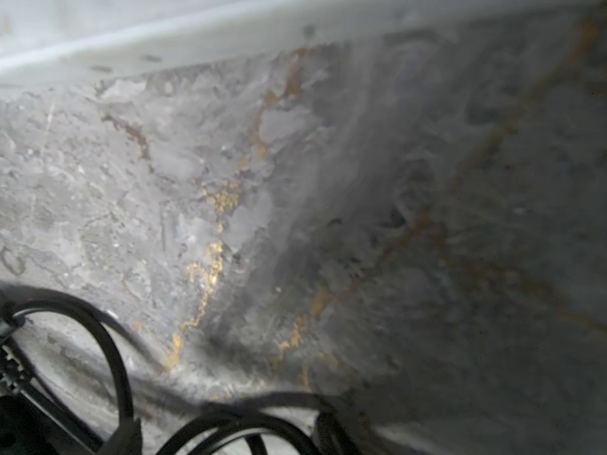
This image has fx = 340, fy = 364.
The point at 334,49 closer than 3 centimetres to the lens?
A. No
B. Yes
A
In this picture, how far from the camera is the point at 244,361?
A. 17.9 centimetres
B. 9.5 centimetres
B
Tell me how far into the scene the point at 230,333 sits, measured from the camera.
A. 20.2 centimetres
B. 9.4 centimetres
B
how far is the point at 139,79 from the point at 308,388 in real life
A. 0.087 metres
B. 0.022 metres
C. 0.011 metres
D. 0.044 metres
A
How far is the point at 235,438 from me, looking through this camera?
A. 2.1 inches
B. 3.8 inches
B
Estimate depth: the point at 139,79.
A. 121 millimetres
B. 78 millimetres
B
